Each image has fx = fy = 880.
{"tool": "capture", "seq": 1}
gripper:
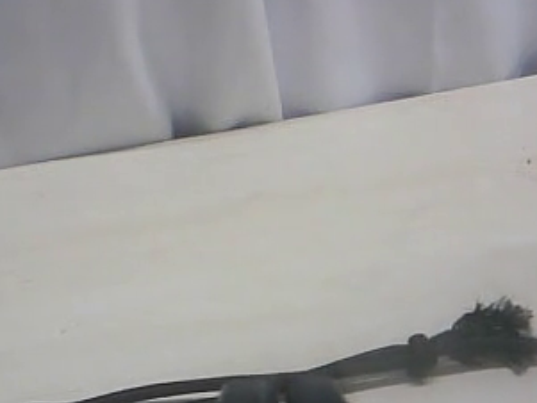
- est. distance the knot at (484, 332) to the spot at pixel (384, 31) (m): 0.315
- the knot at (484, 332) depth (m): 0.426
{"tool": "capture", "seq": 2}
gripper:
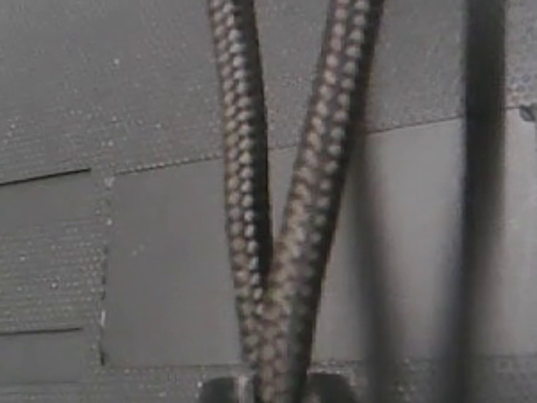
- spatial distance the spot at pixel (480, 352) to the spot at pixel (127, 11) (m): 0.117
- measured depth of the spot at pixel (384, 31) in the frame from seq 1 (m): 0.674
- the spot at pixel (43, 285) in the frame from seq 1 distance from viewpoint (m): 0.524
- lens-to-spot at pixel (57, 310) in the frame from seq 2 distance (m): 0.203
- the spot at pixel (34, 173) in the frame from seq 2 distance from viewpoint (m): 0.217
